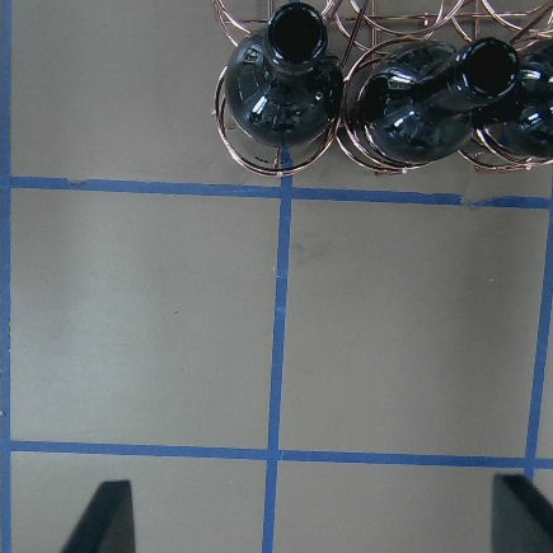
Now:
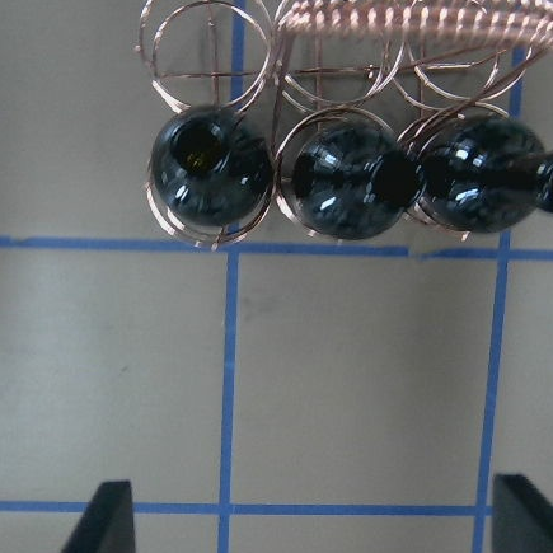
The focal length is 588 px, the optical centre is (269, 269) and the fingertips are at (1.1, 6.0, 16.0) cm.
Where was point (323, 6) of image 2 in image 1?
out of view
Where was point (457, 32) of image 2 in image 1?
out of view
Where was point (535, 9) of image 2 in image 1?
out of view
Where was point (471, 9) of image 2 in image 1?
out of view
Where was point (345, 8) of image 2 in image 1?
out of view
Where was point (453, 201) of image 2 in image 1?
[524, 124]
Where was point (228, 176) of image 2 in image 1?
[305, 89]
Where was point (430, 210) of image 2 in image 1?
[495, 141]
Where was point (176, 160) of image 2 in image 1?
[262, 64]
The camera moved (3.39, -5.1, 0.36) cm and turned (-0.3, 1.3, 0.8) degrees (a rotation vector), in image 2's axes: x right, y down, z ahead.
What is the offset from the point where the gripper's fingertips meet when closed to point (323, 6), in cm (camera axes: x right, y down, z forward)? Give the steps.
Match in image 1: out of view, so can't triangulate
Estimated depth: about 18.3 cm
Right of the camera = (x - centre x) * depth / focal length = (323 - 269) * 18.3 / 588 = 1.7 cm
Down from the camera = (y - centre y) * depth / focal length = (6 - 269) * 18.3 / 588 = -8.2 cm
From the fingertips = (right, down, depth) - fingertips = (1.7, -8.2, 18.3) - (1.1, 6.0, 16.0) = (0.6, -14.2, 2.3) cm
Would the fingertips close on that exact spot? no
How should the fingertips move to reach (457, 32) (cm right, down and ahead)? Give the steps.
Match in image 1: out of view, so can't triangulate
Estimated depth: about 18.5 cm
Right of the camera = (x - centre x) * depth / focal length = (457 - 269) * 18.5 / 588 = 5.9 cm
Down from the camera = (y - centre y) * depth / focal length = (32 - 269) * 18.5 / 588 = -7.5 cm
From the fingertips = (right, down, depth) - fingertips = (5.9, -7.5, 18.5) - (1.1, 6.0, 16.0) = (4.8, -13.5, 2.5) cm
Would the fingertips close on that exact spot? no
